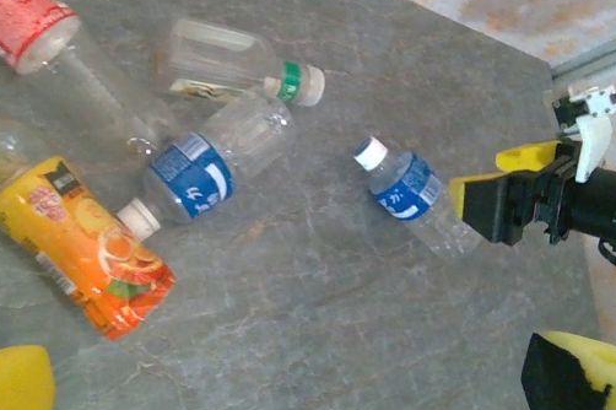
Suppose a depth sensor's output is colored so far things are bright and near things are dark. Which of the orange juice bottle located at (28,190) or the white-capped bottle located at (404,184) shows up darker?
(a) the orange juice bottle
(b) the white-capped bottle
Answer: a
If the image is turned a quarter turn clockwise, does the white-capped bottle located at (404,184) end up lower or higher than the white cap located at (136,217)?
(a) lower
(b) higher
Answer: a
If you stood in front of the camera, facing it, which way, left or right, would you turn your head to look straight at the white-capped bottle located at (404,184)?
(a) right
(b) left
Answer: b
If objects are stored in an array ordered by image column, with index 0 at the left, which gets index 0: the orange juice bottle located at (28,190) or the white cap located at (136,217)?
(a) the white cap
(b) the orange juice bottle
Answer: b
